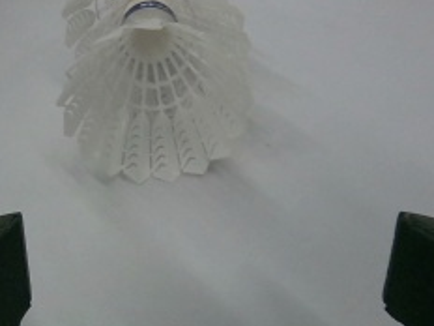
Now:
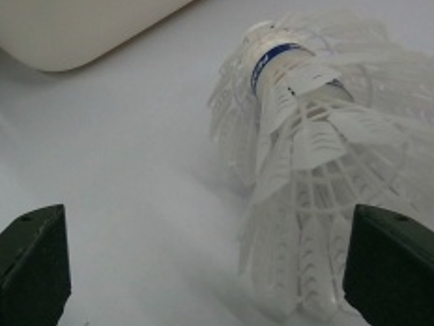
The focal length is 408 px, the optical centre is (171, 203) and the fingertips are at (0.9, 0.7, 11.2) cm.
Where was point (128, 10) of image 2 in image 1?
out of view
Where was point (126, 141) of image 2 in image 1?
[9, 55]
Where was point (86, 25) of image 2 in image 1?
out of view
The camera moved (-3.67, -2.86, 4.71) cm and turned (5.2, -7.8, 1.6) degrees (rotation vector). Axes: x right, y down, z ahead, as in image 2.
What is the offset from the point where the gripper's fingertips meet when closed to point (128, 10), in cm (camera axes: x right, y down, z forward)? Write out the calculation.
Same point in image 1: out of view, so can't triangulate
Estimated depth ≈ 21.4 cm
Right of the camera = (x - centre x) * depth / focal length = (128 - 171) * 21.4 / 408 = -2.3 cm
Down from the camera = (y - centre y) * depth / focal length = (10 - 203) * 21.4 / 408 = -10.1 cm
From the fingertips = (right, down, depth) - fingertips = (-2.3, -10.1, 21.4) - (0.9, 0.7, 11.2) = (-3.2, -10.8, 10.2) cm
Between the fingers? no
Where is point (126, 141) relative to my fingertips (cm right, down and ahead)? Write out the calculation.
Same point in image 1: (9, 55)
Lens distortion: small
Without the rotation = (9, 55) rotated by (-5.2, 7.8, -1.6) degrees = (71, 104)
Shift in x = 71 - 126 = -55 px
Pixels from centre = 71 - 171 = -100 px
Depth = (focal length * move right - pixels from centre * move ahead) / shift = (408 * (-3.67) - (-100) * 4.71) / (-55) = (-1497.36 - (-471)) / (-55) = -1026.36 / (-55) = 18.7 cm
Right of the camera = (x - centre x) * depth / focal length = (126 - 171) * 18.7 / 408 = -2.1 cm
Down from the camera = (y - centre y) * depth / focal length = (141 - 203) * 18.7 / 408 = -2.8 cm
From the fingertips = (right, down, depth) - fingertips = (-2.1, -2.8, 18.7) - (0.9, 0.7, 11.2) = (-3.0, -3.5, 7.5) cm
Between the fingers? no
